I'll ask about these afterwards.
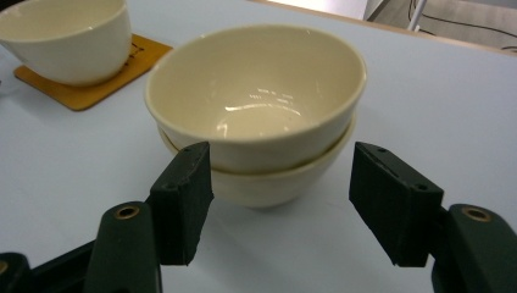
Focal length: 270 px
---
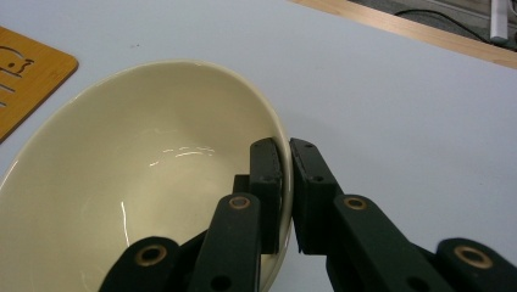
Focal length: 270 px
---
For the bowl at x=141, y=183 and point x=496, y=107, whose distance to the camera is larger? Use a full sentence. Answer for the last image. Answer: Of the bowl at x=141, y=183 and point x=496, y=107, the one with the larger depth is point x=496, y=107.
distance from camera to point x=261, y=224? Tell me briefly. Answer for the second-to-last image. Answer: The depth at point x=261, y=224 is 18.1 cm.
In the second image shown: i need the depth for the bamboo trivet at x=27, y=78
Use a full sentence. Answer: The distance from the camera to the bamboo trivet at x=27, y=78 comes out to 25.0 cm.
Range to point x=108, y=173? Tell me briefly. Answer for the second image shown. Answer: The depth of point x=108, y=173 is 17.4 cm.
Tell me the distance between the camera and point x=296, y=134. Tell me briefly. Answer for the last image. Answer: The z-distance from the camera to point x=296, y=134 is 24.2 cm.
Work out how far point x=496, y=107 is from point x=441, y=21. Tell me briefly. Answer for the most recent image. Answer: distance from point x=496, y=107 to point x=441, y=21 is roughly 145.1 cm
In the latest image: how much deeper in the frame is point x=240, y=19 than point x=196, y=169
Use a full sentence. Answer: Measured from the camera, point x=240, y=19 sits behind point x=196, y=169 by 12.4 cm.
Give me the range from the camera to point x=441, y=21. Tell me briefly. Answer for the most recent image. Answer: Along the camera's viewing axis, point x=441, y=21 is 137.3 cm out.
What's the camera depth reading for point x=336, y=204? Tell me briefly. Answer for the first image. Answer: Point x=336, y=204 has a depth from the camera of 18.9 cm.
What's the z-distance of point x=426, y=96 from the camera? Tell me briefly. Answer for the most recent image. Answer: The depth at point x=426, y=96 is 27.1 cm.
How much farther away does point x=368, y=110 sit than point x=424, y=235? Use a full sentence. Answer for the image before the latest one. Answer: Point x=368, y=110 sits deeper in the scene than point x=424, y=235, by 18.4 cm.
